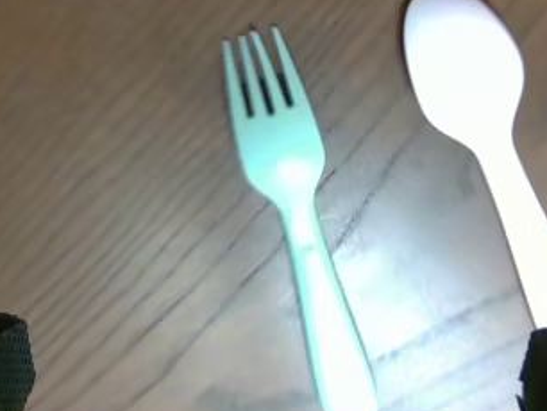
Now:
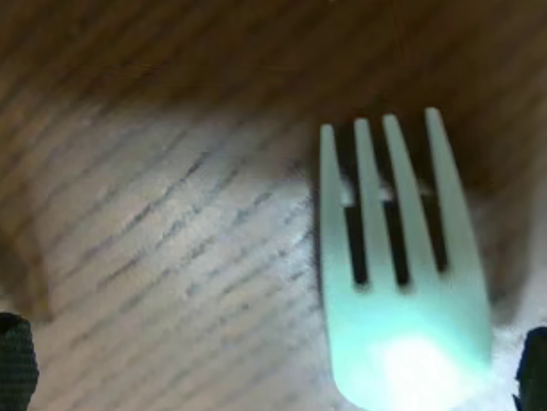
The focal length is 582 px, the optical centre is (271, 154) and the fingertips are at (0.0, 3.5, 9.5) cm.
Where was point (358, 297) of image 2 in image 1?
[250, 124]
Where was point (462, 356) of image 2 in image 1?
[311, 152]
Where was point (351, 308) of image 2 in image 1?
[247, 129]
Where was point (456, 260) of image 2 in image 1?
[296, 100]
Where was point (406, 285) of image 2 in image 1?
[273, 113]
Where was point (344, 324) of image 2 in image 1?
[245, 140]
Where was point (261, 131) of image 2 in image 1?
[193, 49]
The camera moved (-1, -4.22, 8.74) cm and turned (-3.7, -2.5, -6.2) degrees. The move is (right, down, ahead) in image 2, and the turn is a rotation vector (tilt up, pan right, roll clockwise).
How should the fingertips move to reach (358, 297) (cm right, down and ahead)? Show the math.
Match in image 1: (250, 124)
Lens distortion: small
Corrected for the turn = (250, 124) rotated by (3.7, 2.5, 6.2) degrees = (281, 85)
Disparity in y = 85 - 297 = -212 px
Pixels from centre = 85 - 154 = -69 px
Depth = (focal length * move down - pixels from centre * move ahead) / disparity = (582 * (-4.22) - (-69) * 8.74) / (-212) = (-2456.04 - (-603.06)) / (-212) = -1852.98 / (-212) = 8.7 cm
Right of the camera = (x - centre x) * depth / focal length = (358 - 271) * 8.7 / 582 = 1.3 cm
Down from the camera = (y - centre y) * depth / focal length = (297 - 154) * 8.7 / 582 = 2.1 cm
Offset = (right, down, depth) - fingertips = (1.3, 2.1, 8.7) - (0.0, 3.5, 9.5) = (1.3, -1.4, -0.8) cm
Between the fingers? maybe
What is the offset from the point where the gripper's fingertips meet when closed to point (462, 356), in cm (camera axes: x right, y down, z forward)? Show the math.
Match in image 1: (311, 152)
Lens distortion: small
Corrected for the turn = (311, 152) rotated by (3.7, 2.5, 6.2) degrees = (339, 120)
Disparity in y = 120 - 356 = -236 px
Pixels from centre = 120 - 154 = -34 px
Depth = (focal length * move down - pixels from centre * move ahead) / disparity = (582 * (-4.22) - (-34) * 8.74) / (-236) = (-2456.04 - (-297.16)) / (-236) = -2158.88 / (-236) = 9.1 cm
Right of the camera = (x - centre x) * depth / focal length = (462 - 271) * 9.1 / 582 = 3.0 cm
Down from the camera = (y - centre y) * depth / focal length = (356 - 154) * 9.1 / 582 = 3.2 cm
Offset = (right, down, depth) - fingertips = (3.0, 3.2, 9.1) - (0.0, 3.5, 9.5) = (3.0, -0.3, -0.4) cm
Between the fingers? maybe
